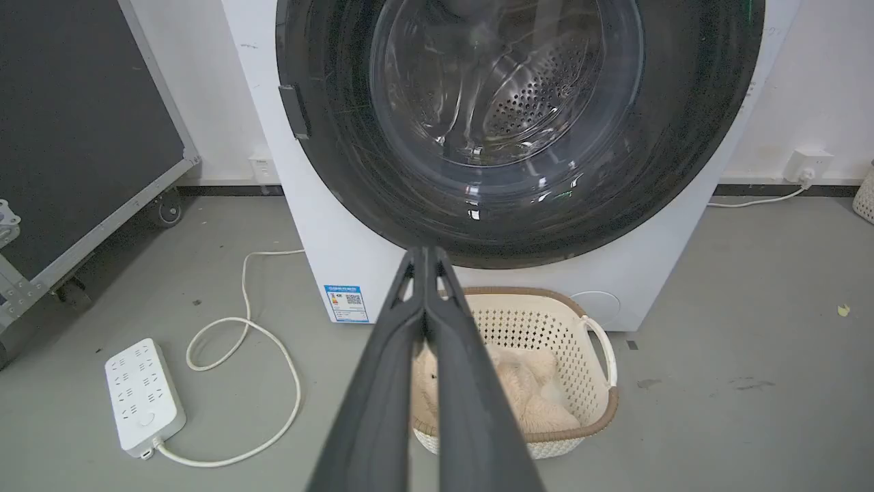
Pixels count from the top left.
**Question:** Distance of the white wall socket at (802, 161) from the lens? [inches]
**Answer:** Around 35.7 in.

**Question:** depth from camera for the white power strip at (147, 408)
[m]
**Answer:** I'd estimate 0.574 m.

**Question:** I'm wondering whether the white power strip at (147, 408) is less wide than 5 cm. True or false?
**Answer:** False

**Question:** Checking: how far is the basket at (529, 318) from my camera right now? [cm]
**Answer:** The depth is 58.9 cm.

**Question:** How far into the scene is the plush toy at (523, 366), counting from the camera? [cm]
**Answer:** I'd say 52.4 cm.

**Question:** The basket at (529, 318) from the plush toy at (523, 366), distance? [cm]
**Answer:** About 9.3 cm.

